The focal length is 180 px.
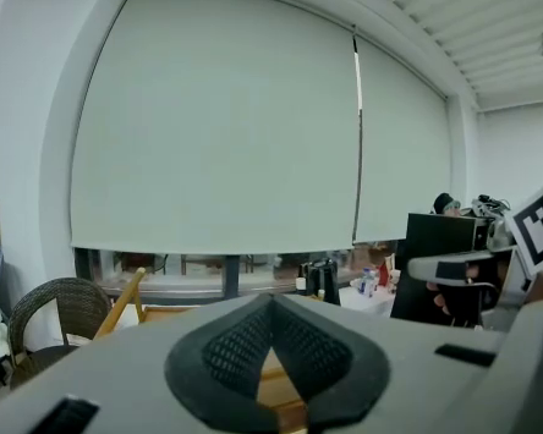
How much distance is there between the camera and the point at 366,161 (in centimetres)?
124.1

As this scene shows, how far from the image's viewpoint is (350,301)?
1.23m

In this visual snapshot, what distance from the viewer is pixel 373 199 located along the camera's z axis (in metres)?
1.30

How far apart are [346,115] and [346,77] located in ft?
1.07

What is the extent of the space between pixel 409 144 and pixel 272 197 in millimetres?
1463

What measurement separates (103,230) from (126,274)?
66.3 centimetres

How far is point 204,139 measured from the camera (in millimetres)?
867

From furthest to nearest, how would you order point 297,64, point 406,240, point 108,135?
point 297,64
point 406,240
point 108,135

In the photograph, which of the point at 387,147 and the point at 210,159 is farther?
the point at 387,147

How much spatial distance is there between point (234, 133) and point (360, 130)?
91.8 cm

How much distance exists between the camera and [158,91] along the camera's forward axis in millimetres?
745

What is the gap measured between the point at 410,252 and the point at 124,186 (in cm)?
153.3

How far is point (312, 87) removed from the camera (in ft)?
3.37

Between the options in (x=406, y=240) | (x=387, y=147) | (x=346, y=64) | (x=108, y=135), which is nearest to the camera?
(x=108, y=135)

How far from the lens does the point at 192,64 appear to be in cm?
77.6

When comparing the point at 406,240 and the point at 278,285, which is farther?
the point at 278,285

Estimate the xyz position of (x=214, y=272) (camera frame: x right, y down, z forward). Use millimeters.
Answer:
(-431, 424, 1354)

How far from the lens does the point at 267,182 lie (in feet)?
3.31

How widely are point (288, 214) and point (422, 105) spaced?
2032mm

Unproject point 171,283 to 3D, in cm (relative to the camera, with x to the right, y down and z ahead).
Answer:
(-69.8, 47.5, 118.2)

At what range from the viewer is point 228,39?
80.9 cm

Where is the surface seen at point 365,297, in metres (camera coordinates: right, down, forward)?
(0.703, 0.617, 1.265)
